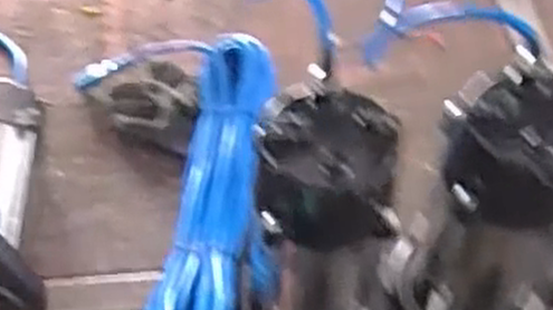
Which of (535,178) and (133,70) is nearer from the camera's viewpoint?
(535,178)

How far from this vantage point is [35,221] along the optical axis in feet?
2.516

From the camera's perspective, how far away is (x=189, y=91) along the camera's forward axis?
87.6 centimetres

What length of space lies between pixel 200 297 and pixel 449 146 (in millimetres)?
213

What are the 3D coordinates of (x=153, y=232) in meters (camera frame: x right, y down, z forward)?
(-0.107, 0.068, 0.774)

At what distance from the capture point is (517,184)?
1.922ft

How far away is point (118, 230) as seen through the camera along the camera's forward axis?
30.77 inches

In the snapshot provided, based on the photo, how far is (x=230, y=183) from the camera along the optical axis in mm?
761

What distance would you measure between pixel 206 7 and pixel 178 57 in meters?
0.127

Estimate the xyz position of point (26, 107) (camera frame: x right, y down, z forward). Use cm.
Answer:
(-21.6, -4.1, 75.5)

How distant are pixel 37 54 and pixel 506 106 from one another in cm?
52.9

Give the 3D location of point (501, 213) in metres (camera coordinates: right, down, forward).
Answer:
(0.147, 0.038, 0.606)

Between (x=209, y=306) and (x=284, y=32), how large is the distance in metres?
0.382

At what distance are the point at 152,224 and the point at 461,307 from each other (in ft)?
0.875

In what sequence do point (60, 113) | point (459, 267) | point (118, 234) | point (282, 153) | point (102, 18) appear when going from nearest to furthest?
point (282, 153), point (459, 267), point (118, 234), point (60, 113), point (102, 18)

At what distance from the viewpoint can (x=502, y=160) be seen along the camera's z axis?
1.884 feet

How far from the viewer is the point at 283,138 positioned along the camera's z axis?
0.542 meters

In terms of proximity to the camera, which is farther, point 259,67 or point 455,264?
point 259,67

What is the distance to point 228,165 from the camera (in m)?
0.773

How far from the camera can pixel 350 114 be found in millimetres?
556

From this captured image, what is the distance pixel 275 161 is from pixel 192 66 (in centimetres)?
34.7

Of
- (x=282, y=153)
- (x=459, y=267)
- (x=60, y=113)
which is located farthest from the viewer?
(x=60, y=113)
